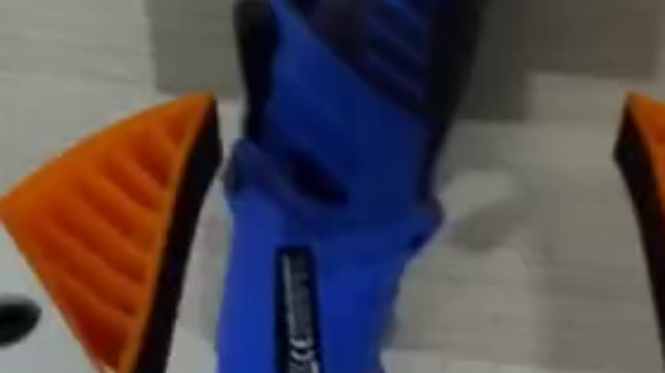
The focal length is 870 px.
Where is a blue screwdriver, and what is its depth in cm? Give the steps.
Position in the image: (347, 89)
Edge pixels: (244, 71), (457, 109)
Apparent span = sqrt((457 - 244)^2 + (109 - 71)^2) = 216 px
True span ≈ 5.6 cm
Distance = focal length * true span / apparent span = 870 * 5.6 / 216 = 22.6 cm
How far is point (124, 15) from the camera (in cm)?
24.1
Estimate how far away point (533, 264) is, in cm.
26.9
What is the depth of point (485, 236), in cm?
26.5
